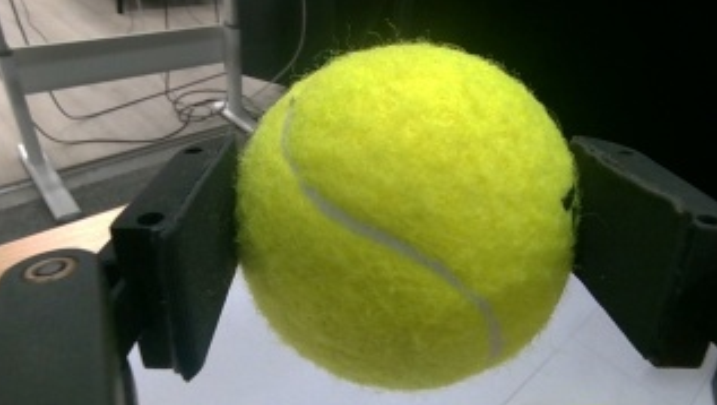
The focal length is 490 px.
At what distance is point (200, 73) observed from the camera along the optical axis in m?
2.526

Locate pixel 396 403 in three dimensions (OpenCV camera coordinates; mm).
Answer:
(26, 137, 329)

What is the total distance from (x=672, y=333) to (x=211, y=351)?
0.326 m

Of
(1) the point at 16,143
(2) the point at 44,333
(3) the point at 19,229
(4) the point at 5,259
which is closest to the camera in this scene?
(2) the point at 44,333

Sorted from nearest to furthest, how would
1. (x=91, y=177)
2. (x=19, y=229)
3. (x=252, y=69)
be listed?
(x=19, y=229) → (x=91, y=177) → (x=252, y=69)

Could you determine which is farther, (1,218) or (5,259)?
(1,218)

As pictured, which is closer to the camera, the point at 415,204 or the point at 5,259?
the point at 415,204

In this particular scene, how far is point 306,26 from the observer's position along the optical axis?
1901 mm

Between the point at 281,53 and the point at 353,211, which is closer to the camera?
the point at 353,211

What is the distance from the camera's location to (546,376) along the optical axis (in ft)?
1.186

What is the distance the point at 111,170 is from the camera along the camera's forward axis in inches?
68.19

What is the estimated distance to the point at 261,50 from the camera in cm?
209.0

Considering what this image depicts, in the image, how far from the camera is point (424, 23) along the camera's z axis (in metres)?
1.526

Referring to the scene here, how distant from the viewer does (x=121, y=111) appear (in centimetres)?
211.5

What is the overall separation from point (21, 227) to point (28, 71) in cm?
47.1

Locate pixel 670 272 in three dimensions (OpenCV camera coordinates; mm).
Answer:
(46, 10, 70)

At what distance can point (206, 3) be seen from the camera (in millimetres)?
3590

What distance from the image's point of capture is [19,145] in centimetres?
179.5

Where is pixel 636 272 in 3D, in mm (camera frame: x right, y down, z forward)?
(45, 11, 78)

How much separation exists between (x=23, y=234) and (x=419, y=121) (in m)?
1.659

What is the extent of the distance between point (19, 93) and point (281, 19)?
940 mm

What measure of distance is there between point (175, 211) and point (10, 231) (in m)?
1.653

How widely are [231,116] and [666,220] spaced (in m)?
2.133
